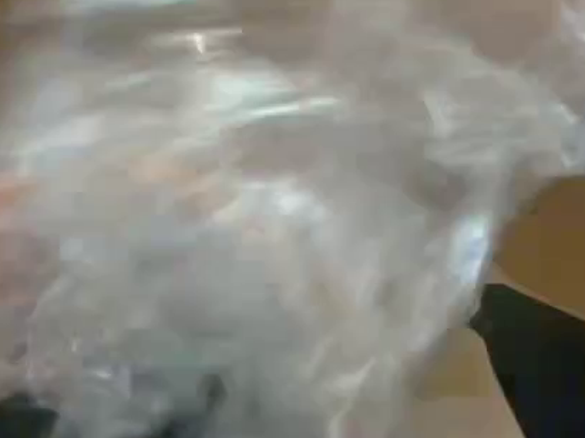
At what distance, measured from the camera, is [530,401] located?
8.5 centimetres

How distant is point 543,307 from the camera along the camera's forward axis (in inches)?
3.43

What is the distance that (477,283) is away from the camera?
202 millimetres

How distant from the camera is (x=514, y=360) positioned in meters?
0.090

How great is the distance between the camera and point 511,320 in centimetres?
9.0

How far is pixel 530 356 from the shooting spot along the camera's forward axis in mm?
84

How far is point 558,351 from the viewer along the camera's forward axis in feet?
0.248
